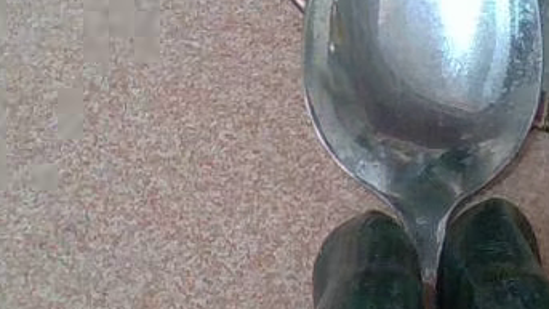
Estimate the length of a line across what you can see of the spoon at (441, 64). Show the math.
Real size ~ 4.1 cm
Opposite edges: (304, 64), (540, 64)
Size in pixels = 540 - 304 = 236 px
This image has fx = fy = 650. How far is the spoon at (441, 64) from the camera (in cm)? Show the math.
Depth = focal length * real size / size in pixels = 650 * 4.1 / 236 = 11.3 cm
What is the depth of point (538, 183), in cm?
10.8
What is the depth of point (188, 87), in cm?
11.4
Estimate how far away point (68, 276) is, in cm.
10.1
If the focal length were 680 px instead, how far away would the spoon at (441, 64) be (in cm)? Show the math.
Depth = focal length * real size / size in pixels = 680 * 4.1 / 236 = 11.8 cm
